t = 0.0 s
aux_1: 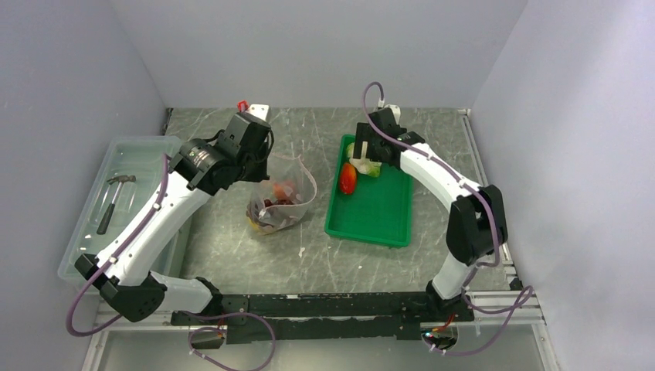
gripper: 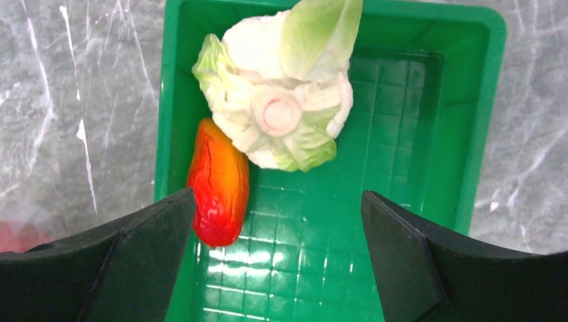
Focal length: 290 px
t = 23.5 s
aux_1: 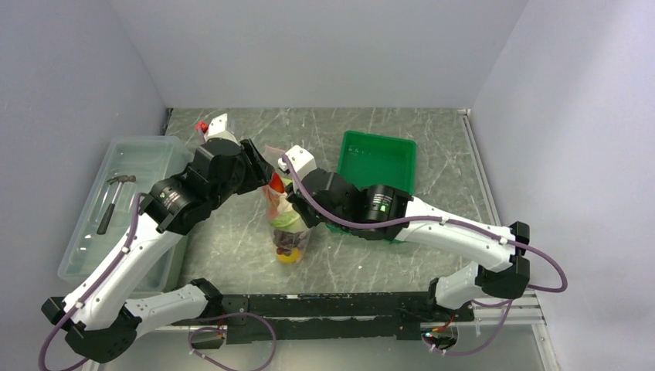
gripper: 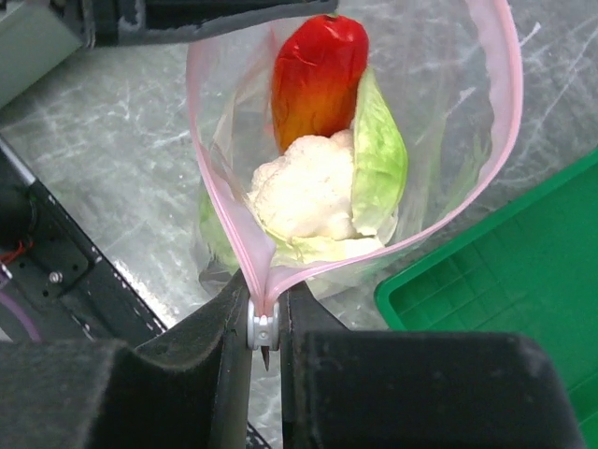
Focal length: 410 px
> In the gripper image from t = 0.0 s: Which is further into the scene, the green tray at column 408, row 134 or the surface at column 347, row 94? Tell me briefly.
The green tray at column 408, row 134 is further.
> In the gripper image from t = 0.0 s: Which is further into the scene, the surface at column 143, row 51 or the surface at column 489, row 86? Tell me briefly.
The surface at column 143, row 51 is further away.
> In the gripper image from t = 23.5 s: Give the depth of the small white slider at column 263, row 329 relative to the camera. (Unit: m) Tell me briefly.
That's 0.117 m.
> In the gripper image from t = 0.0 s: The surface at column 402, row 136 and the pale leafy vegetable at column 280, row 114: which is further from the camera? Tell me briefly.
The surface at column 402, row 136.
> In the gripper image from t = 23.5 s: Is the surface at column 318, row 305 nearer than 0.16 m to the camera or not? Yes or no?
Yes
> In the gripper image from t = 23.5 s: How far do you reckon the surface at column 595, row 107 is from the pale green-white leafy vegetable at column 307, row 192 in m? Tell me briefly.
It's about 0.440 m.
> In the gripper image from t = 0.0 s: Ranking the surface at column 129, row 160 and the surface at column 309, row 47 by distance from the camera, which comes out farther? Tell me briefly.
The surface at column 129, row 160, it's more distant.
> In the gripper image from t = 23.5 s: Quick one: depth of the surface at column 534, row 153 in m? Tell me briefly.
Looks like 0.458 m.
